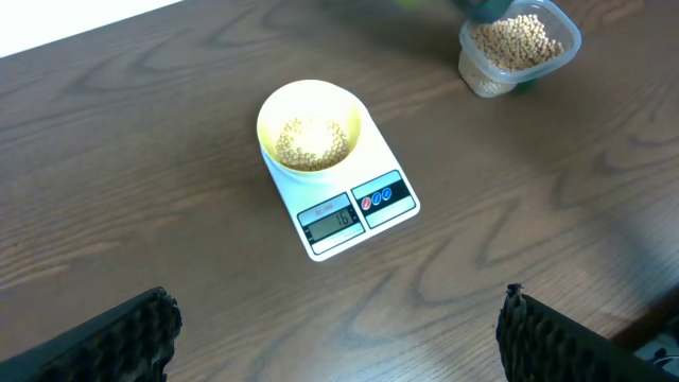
To get my fingers lined up with the white scale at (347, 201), which way and how far do I move sideways? Use a full sentence.
The lateral shift required before the jaws line up with the white scale is 0.7 cm to the right.
How far must I push the gripper forward so the fingertips line up with the pale yellow bowl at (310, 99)? Use a full sentence.
Along the gripper's pointing direction, the pale yellow bowl lies ahead of the fingertips by 35.8 cm.
How far must I push the gripper forward so the fingertips line up with the white scale? Use a full sentence.
In the gripper's forward direction, the gap from the tips to the white scale measures 30.5 cm.
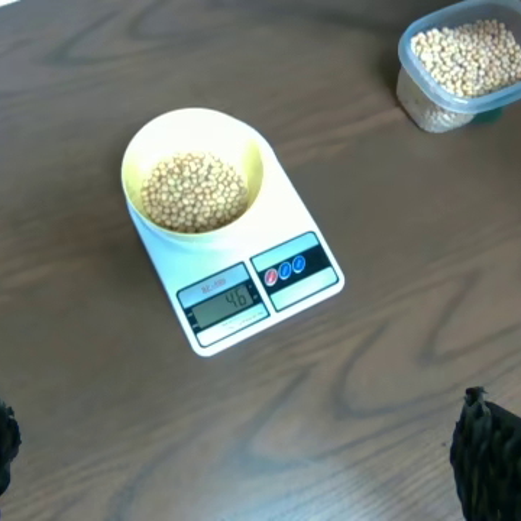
To get my fingers lined up with the yellow bowl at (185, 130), which way and how far do I move sideways? Use a full sentence.
The lateral shift required before the jaws line up with the yellow bowl is 4.7 cm to the left.
How far must I push the gripper forward so the fingertips line up with the yellow bowl? Use a full sentence.
Along the gripper's pointing direction, the yellow bowl lies ahead of the fingertips by 35.4 cm.
How far must I push the gripper forward so the fingertips line up with the scale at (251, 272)? Use a full sentence.
In the gripper's forward direction, the gap from the tips to the scale measures 30.6 cm.
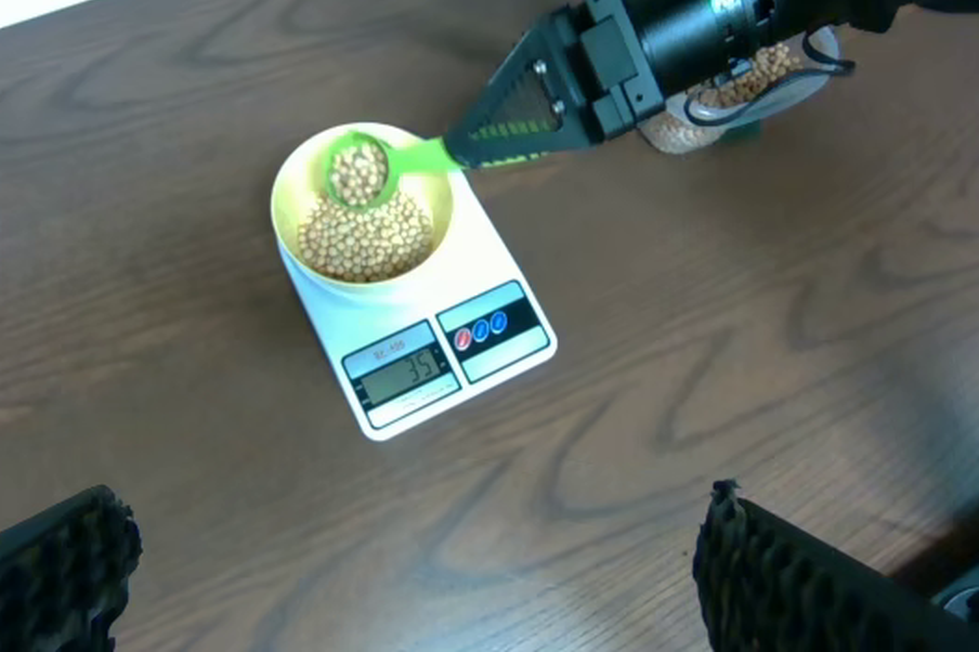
To get my fingers lined up with the yellow bowl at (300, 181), which way and how far do I move sideways? Use a full sentence.
The lateral shift required before the jaws line up with the yellow bowl is 8.3 cm to the left.
How far must I push the gripper forward so the fingertips line up with the yellow bowl? Use a full sentence.
Along the gripper's pointing direction, the yellow bowl lies ahead of the fingertips by 33.6 cm.
How far must I push the gripper forward so the fingertips line up with the white scale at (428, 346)? Use a full sentence.
In the gripper's forward direction, the gap from the tips to the white scale measures 29.9 cm.
